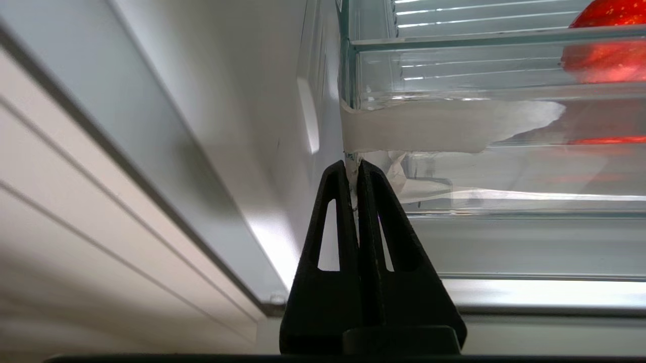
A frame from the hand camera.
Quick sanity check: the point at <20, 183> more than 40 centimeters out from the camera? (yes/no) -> No.
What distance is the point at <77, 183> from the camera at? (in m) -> 0.185 meters.
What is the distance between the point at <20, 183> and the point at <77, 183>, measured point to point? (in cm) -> 3.1 centimeters.
